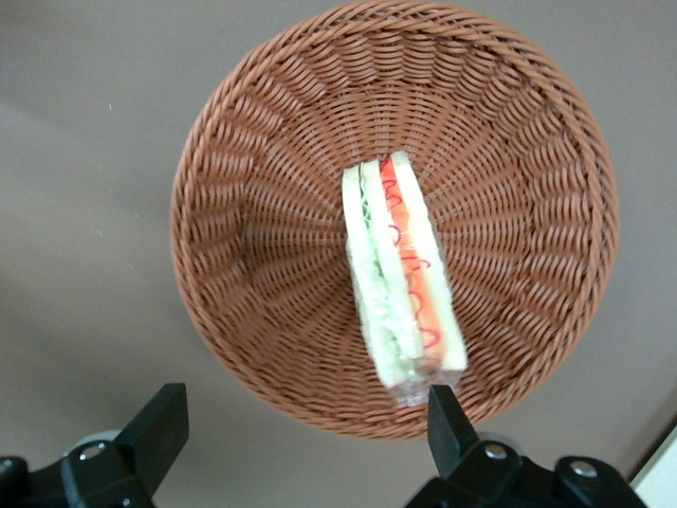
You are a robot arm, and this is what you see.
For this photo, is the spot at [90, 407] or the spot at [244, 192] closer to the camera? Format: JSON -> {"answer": "spot at [244, 192]"}
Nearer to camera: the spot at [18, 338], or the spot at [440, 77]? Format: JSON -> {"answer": "spot at [440, 77]"}
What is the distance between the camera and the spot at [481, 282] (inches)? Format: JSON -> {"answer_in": 12.4}
